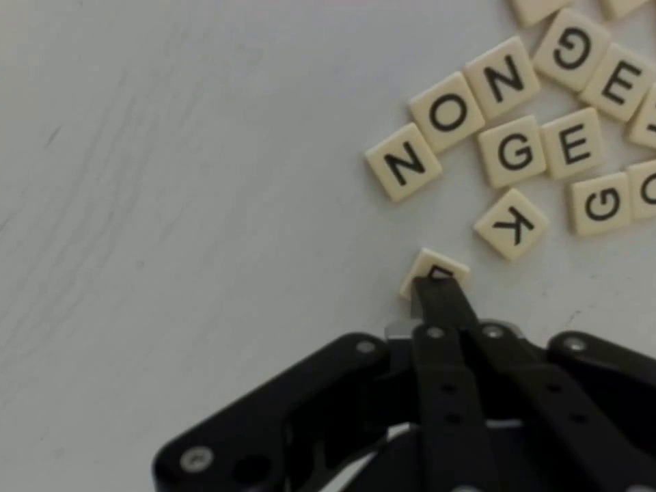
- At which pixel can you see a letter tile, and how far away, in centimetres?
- (x=431, y=265), 17.2 cm
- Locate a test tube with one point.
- Can't see any test tube.
